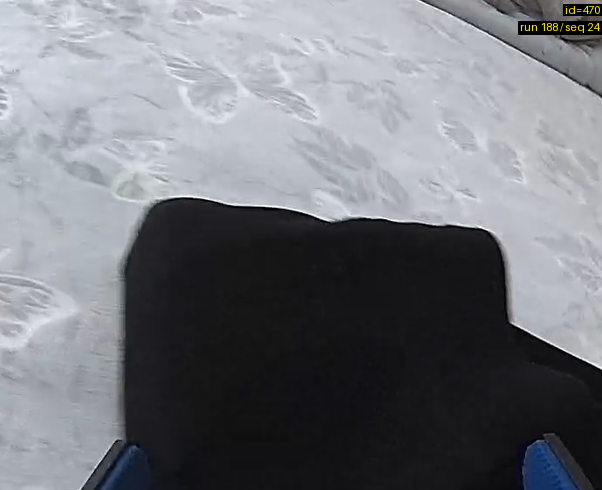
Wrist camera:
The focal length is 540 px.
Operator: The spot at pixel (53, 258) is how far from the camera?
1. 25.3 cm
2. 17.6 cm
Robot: 1. 25.3 cm
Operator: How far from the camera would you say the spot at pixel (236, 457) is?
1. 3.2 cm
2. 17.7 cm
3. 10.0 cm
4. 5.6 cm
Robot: 2. 17.7 cm
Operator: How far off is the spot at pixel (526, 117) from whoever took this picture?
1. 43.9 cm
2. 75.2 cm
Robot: 2. 75.2 cm
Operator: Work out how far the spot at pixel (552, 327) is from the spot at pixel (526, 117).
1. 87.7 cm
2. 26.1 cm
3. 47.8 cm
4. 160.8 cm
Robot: 3. 47.8 cm
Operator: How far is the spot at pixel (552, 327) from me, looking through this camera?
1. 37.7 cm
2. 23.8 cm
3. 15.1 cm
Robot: 1. 37.7 cm
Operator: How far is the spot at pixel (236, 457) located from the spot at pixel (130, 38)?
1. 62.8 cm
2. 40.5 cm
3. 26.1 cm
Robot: 2. 40.5 cm
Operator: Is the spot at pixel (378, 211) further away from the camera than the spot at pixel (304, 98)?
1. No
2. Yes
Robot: 1. No
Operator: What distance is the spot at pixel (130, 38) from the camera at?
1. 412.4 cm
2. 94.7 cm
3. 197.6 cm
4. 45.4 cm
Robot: 4. 45.4 cm
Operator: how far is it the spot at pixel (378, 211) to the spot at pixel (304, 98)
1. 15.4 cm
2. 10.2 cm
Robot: 1. 15.4 cm
